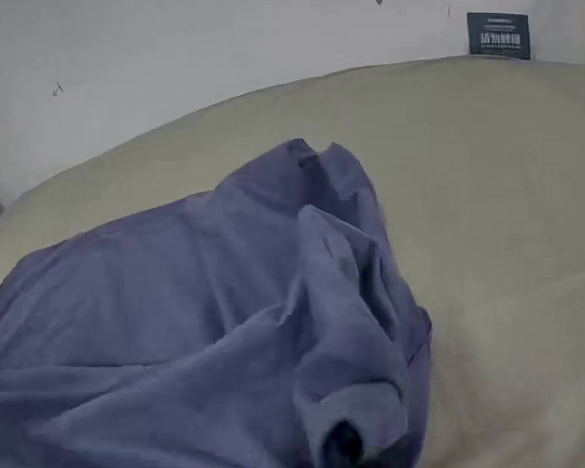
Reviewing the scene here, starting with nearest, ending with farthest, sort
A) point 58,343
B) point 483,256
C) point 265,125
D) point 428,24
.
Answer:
point 483,256 → point 58,343 → point 265,125 → point 428,24

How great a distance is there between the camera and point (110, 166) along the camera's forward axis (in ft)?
2.55

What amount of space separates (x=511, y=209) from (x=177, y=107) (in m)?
0.96

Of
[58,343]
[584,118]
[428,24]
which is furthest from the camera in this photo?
[428,24]

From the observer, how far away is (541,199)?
24.7 cm

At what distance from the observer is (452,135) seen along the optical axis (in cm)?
37.3

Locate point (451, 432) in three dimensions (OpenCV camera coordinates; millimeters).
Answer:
(80, 99, 139)

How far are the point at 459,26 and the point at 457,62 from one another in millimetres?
193

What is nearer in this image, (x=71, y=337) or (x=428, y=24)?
(x=71, y=337)

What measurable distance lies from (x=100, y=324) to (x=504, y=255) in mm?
342

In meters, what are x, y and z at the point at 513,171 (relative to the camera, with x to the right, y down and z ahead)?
(0.210, -0.072, 0.288)

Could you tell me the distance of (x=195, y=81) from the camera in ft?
3.01

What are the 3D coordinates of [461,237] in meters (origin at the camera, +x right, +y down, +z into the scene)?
(0.128, -0.002, 0.240)

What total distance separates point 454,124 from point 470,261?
0.828 ft

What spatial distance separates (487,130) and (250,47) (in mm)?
707

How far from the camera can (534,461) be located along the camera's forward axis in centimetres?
11.1

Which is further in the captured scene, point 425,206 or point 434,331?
point 425,206

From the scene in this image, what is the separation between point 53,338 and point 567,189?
513mm

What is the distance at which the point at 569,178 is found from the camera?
25.9cm

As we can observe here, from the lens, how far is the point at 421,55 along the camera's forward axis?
31.97 inches

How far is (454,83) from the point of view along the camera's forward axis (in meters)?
0.54

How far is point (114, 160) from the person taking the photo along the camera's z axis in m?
0.81

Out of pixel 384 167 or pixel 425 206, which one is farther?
pixel 384 167
